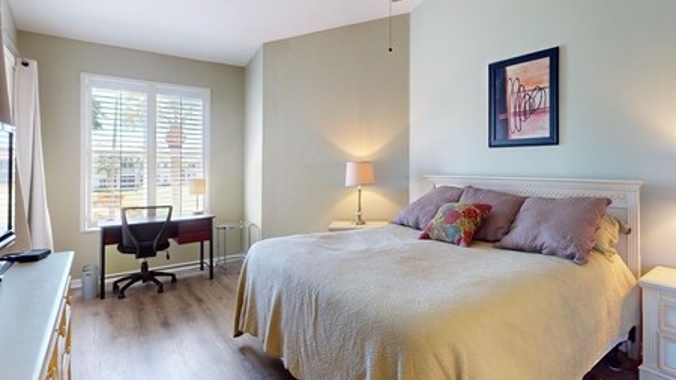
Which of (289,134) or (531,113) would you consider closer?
(531,113)

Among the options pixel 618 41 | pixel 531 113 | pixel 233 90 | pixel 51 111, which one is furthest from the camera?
pixel 233 90

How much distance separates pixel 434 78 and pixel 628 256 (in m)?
2.29

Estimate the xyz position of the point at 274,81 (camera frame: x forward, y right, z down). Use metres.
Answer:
(4.35, -0.72, -1.28)

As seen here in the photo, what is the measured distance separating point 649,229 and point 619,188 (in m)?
0.31

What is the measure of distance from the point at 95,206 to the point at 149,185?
0.54 meters

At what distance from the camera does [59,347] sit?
58.6 inches

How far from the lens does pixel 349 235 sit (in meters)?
2.81

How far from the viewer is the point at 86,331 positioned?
315cm

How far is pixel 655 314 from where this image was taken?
6.19ft

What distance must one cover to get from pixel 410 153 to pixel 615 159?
195 cm

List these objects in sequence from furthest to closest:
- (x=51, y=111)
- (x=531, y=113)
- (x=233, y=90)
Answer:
(x=233, y=90) → (x=51, y=111) → (x=531, y=113)

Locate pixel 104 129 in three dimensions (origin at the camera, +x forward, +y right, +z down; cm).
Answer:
(435, -253, -69)

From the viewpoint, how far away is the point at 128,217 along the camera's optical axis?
175 inches

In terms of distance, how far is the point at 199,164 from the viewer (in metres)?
4.90

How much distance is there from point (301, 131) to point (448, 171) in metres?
1.76

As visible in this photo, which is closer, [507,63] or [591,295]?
[591,295]

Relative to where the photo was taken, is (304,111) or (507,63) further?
(304,111)

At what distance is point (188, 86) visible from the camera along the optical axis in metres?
4.73

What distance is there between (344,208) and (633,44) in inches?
117

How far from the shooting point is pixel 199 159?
4.89 m

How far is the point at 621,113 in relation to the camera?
2270 millimetres

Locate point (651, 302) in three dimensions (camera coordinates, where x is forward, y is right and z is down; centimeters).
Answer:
(190, 174, 62)
